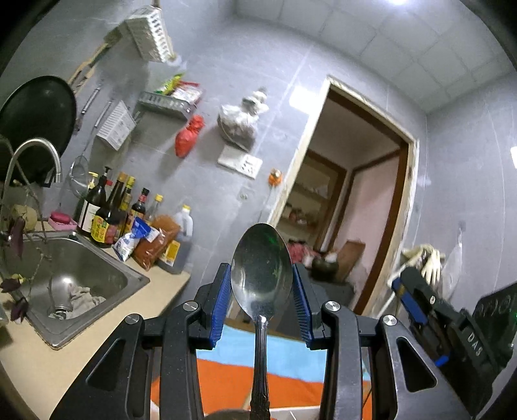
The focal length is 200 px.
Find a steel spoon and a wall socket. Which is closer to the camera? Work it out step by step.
Steel spoon: pixel (261, 268), depth ≈ 11.6 cm
Wall socket: pixel (241, 165), depth ≈ 79.4 cm
Depths: 11.6 < 79.4
Closer to the camera: steel spoon
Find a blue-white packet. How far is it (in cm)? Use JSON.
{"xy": [134, 237], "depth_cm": 58.9}
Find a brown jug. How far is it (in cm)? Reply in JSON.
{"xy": [181, 239], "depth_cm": 67.4}
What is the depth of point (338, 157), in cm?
217.0
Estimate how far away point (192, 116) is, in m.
0.755
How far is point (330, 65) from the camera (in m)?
0.886
